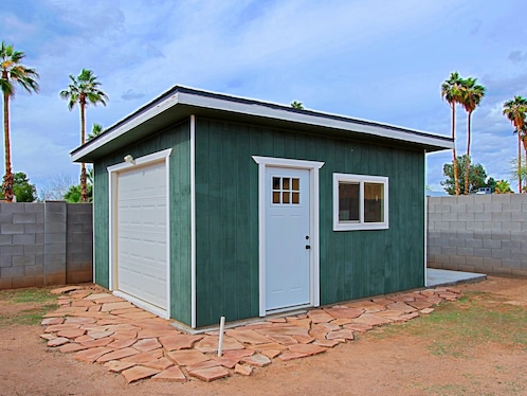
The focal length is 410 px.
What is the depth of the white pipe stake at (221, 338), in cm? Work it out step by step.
Opposite edges: (223, 316), (219, 356)
Actual size ≈ 40.0 cm
Size in pixels = √((223 − 219)² + (356 − 316)²) = 40 px
Distance from the camera = focal length × actual size / size in pixels = 410 × 40.0 / 40 = 410.0 cm
